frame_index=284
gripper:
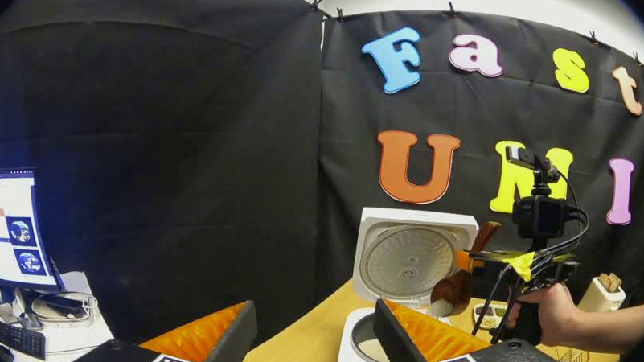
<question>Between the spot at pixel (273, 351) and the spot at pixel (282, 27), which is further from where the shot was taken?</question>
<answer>the spot at pixel (282, 27)</answer>
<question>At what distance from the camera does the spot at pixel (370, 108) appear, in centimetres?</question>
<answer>97.8 centimetres</answer>
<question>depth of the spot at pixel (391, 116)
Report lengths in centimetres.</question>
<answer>94.2 centimetres</answer>
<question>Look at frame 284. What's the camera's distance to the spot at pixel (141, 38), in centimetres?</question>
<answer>44.5 centimetres</answer>
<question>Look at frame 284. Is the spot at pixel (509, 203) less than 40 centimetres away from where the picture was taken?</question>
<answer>nope</answer>
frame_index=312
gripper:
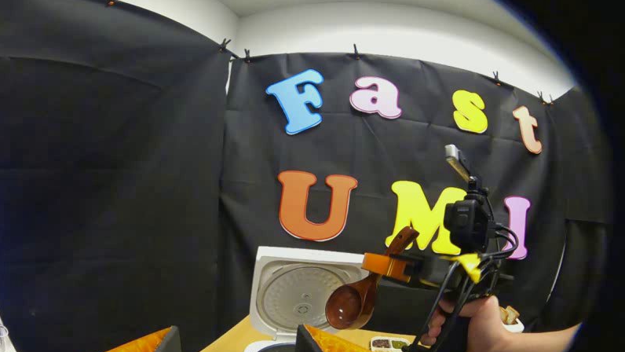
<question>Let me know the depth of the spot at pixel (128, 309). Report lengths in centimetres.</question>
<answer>51.4 centimetres</answer>
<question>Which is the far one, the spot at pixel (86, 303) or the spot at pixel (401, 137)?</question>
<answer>the spot at pixel (401, 137)</answer>
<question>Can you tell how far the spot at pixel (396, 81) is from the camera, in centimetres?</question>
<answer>100.4 centimetres</answer>
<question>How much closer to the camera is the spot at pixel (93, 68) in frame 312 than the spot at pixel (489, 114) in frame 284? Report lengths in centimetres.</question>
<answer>31.3 centimetres</answer>
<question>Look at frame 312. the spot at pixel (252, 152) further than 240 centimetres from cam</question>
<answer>nope</answer>
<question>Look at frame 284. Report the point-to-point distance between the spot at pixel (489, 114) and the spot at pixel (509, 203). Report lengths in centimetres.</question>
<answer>37.1 centimetres</answer>
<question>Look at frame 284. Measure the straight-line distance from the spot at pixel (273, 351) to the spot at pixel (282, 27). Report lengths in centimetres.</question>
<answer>114.8 centimetres</answer>
